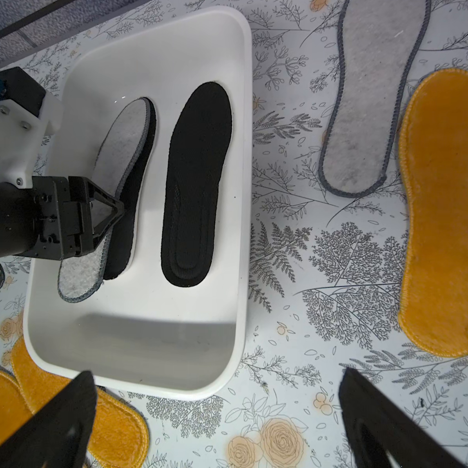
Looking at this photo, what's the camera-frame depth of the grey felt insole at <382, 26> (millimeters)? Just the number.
276

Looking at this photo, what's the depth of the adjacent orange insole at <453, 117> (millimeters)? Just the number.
235

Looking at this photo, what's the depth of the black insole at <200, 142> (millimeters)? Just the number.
318

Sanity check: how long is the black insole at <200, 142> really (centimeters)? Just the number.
23.7

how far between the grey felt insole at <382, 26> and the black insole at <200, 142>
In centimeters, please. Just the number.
22.2

